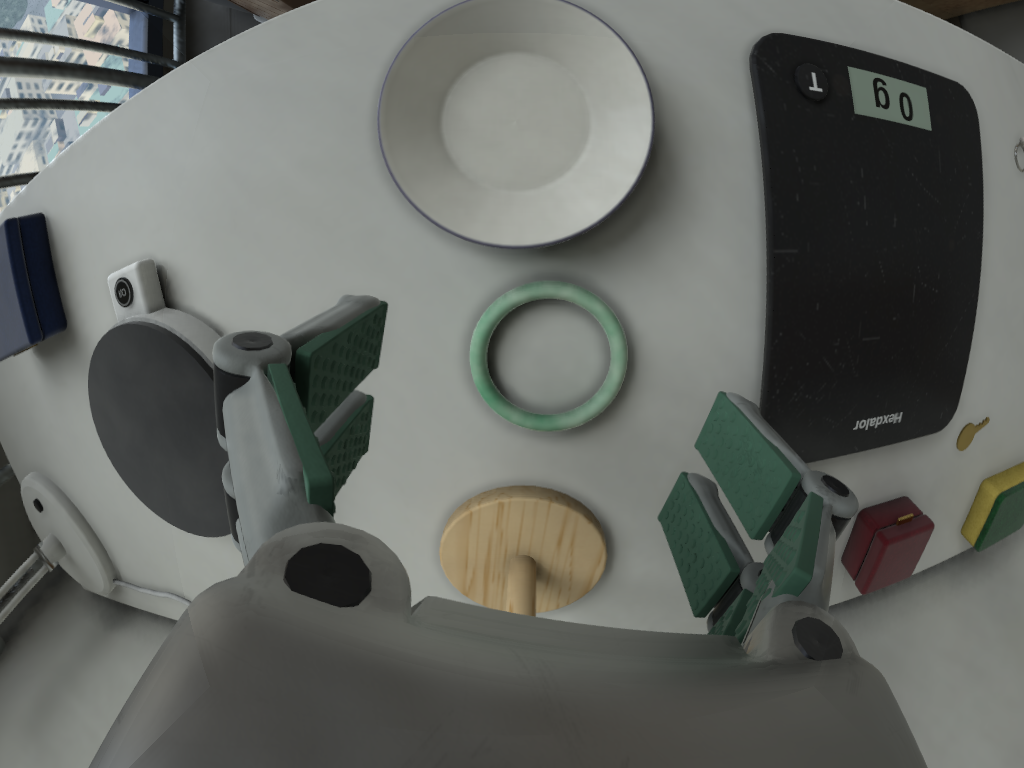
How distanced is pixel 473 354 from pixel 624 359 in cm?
6.9

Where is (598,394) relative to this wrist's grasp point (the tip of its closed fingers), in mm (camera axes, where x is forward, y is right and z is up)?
(82, 33, 9)

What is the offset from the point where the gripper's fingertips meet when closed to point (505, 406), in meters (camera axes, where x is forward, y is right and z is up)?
(0.084, -0.011, 0.003)

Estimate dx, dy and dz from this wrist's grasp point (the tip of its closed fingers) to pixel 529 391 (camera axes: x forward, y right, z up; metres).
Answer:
(0.091, 0.001, 0.010)

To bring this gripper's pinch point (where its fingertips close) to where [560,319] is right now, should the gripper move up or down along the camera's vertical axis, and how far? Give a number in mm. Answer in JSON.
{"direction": "up", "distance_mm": 43}

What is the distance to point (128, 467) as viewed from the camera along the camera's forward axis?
22.0 cm

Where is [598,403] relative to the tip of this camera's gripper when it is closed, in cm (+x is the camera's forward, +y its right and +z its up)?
(8.1, 3.3, 0.5)

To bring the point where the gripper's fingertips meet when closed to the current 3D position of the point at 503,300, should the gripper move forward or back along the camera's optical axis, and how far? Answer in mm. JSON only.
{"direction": "forward", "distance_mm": 64}

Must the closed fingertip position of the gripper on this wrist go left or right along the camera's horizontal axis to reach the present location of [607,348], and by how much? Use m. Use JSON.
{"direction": "right", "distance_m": 0.038}

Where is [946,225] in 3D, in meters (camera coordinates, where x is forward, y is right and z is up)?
(0.150, 0.237, 0.086)

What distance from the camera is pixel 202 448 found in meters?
0.21

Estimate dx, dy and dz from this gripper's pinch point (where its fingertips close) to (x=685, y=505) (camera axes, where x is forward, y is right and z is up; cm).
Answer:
(0.1, 4.6, -2.4)

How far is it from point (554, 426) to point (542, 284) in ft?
0.22

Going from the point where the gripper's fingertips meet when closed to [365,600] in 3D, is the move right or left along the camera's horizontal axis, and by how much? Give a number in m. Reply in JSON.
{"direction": "left", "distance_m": 0.021}

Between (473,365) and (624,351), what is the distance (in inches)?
2.73

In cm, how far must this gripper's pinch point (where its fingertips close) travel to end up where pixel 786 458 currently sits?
6.8

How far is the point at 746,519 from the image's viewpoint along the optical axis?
9.7cm

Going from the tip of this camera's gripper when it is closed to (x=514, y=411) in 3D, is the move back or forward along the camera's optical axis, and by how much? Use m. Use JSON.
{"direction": "forward", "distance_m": 0.086}

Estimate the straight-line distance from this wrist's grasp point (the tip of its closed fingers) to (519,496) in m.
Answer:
0.11

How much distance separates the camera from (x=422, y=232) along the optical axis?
0.627ft
